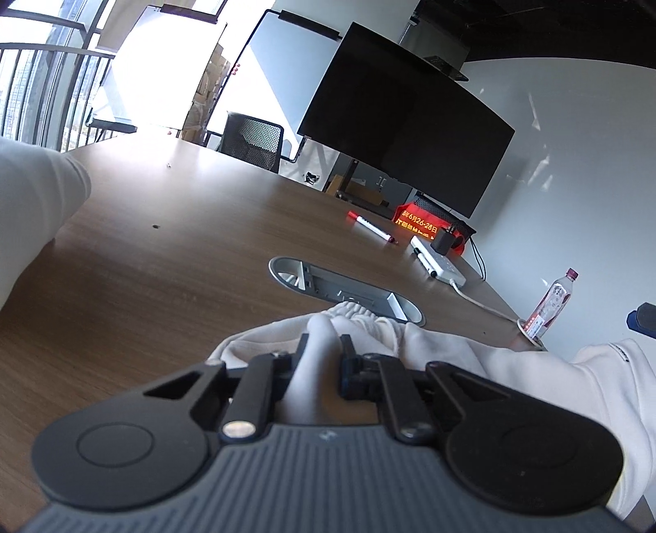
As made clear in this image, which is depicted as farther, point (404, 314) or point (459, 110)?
point (459, 110)

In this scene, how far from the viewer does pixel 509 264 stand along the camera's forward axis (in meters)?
2.156

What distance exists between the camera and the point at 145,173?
52.7cm

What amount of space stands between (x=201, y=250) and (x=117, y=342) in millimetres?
200

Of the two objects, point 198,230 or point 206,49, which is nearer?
point 198,230

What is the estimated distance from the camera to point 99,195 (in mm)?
374

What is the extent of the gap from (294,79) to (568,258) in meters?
2.220

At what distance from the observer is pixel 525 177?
217.5 cm

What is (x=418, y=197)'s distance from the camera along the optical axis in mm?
1671

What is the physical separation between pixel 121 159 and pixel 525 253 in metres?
2.508

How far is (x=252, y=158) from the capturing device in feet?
5.509

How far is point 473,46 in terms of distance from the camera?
3.193 metres

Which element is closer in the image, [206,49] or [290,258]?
[290,258]

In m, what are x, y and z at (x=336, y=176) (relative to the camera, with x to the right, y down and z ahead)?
(0.052, -0.666, 2.115)

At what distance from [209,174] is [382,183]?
2.926 metres

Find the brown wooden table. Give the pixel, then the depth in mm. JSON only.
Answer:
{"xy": [172, 263], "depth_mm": 331}

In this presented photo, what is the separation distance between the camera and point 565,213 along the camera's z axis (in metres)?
1.730

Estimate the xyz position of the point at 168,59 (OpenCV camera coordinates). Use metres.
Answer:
(-1.051, -1.375, 1.428)
